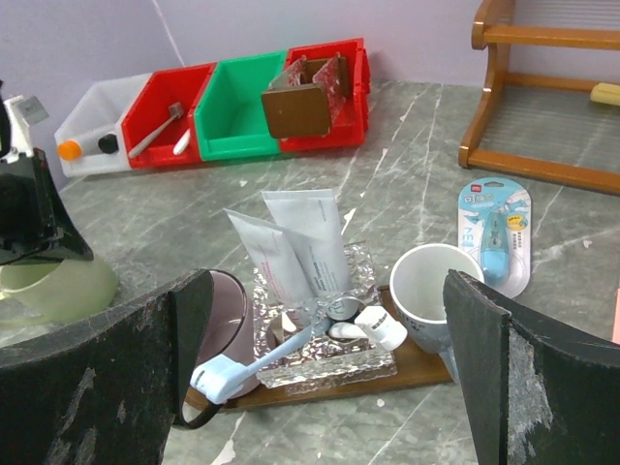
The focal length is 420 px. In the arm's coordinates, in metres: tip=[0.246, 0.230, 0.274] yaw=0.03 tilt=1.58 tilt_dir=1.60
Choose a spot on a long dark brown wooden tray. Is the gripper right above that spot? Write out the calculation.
Long dark brown wooden tray: at (414, 366)
Going straight down, the gripper lands at: (401, 457)
Error right in the picture ≈ 0.019 m
Error up in the picture ≈ 0.066 m
Picture right, in the arm's axes = (cos(yaw), sin(yaw)) = (cos(0.03), sin(0.03)) = (1.000, 0.030)
Picture up, in the arm's axes = (-sin(yaw), cos(yaw)) = (-0.030, 1.000)
Move = error right × picture right + error up × picture up = 0.019 × (1.000, 0.030) + 0.066 × (-0.030, 1.000) = (0.017, 0.067) m
Goal = tip + move = (0.246, 0.230) + (0.017, 0.067) = (0.263, 0.297) m
Distance to move = √(0.017² + 0.067²) = 0.069 m
Lined up (within 0.02 m)? 0.069 ≥ 0.02, so no
